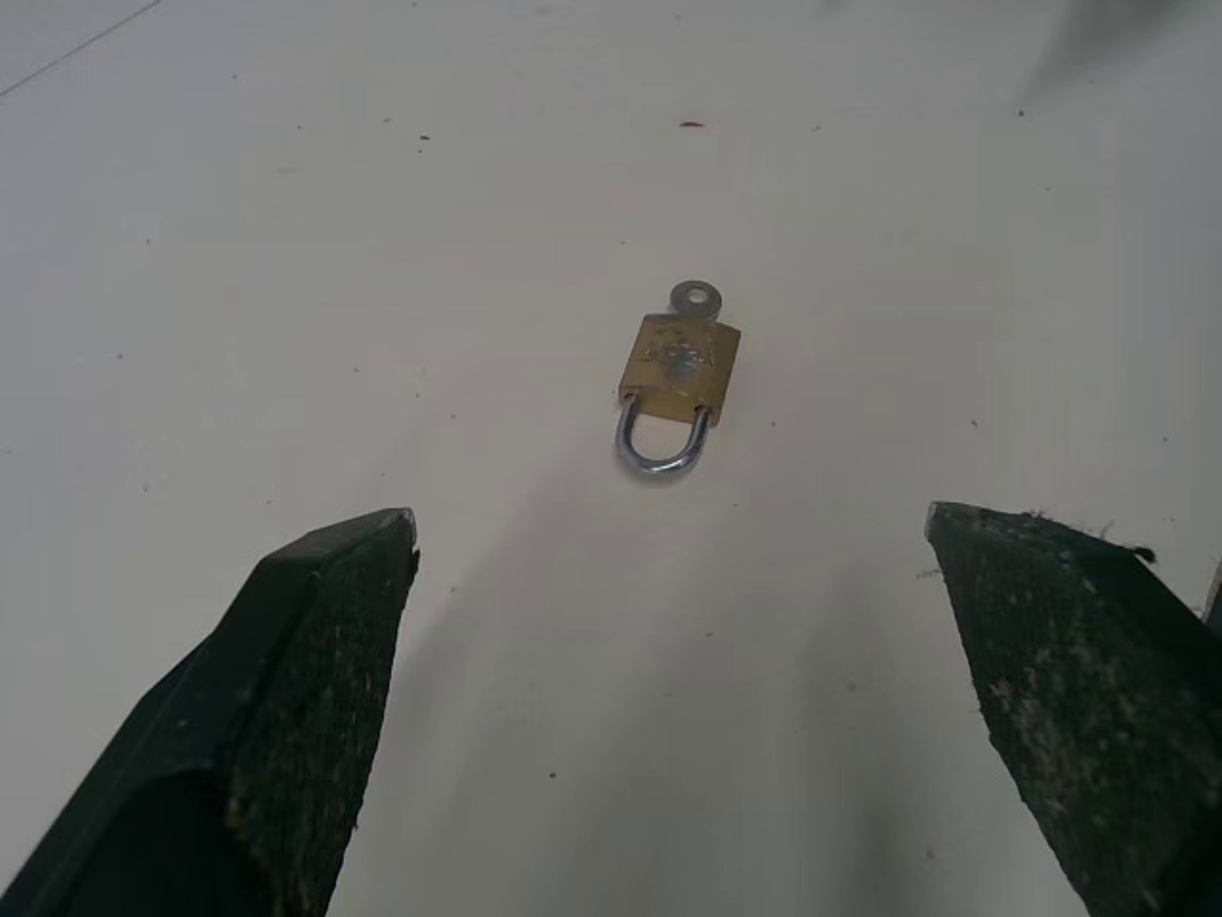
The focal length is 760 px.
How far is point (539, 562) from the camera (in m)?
0.143
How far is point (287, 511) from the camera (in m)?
0.153
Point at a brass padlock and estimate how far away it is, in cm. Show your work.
Location: (680, 363)
Edges: (626, 365), (724, 391)
Size in pixels = √((724 − 626)² + (391 − 365)²) = 101 px
Real size ≈ 2.1 cm
Distance from the camera = focal length × real size ÷ size in pixels = 760 × 2.1 ÷ 101 = 15.8 cm
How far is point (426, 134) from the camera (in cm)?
20.7
